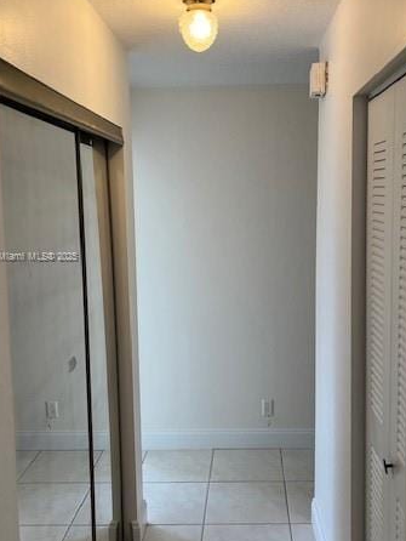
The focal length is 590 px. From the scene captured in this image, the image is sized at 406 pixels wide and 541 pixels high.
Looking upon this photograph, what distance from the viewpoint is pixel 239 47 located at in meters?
2.80

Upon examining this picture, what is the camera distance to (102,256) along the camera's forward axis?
8.64 ft

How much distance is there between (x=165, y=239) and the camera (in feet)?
12.9

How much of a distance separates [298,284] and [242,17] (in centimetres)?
200

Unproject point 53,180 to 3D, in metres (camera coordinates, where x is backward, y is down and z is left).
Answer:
(-1.93, -0.29, 0.48)

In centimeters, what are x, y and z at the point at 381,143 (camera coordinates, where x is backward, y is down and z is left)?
(-177, -39, -55)

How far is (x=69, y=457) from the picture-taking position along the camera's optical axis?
6.76ft

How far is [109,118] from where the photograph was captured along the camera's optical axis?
8.15ft

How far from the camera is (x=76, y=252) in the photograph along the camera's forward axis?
85.9 inches

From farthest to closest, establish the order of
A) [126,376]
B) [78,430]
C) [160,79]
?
1. [160,79]
2. [126,376]
3. [78,430]

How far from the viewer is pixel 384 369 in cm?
177

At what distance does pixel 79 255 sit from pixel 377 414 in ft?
3.91

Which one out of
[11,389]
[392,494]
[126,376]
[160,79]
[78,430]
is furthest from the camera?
[160,79]

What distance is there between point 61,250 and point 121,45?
1215 mm

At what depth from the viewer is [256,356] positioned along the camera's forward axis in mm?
3996

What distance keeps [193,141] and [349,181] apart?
1933mm

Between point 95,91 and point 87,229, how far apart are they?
0.53 meters

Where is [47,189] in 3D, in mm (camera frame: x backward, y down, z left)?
(-1875, -255, 489)

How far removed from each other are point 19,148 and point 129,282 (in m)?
1.27

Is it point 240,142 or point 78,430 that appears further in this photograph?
point 240,142

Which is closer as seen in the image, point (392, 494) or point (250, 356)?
point (392, 494)

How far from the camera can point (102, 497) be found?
8.46 feet

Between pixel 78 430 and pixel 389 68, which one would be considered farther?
pixel 78 430
